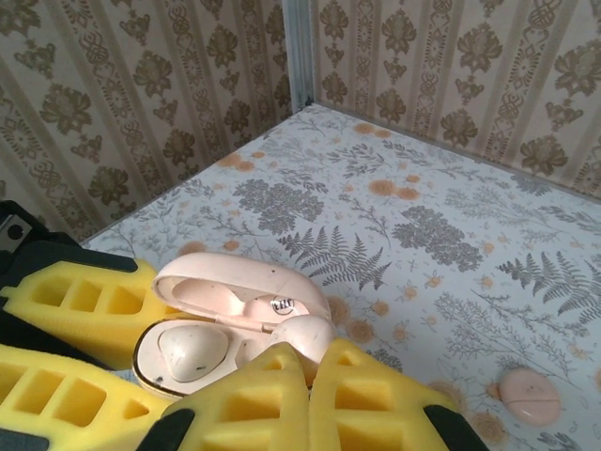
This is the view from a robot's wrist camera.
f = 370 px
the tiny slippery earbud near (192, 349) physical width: 1.7 cm
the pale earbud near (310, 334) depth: 8.8 cm
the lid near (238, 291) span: 5.1 cm
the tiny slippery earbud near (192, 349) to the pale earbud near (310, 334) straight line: 3.3 cm
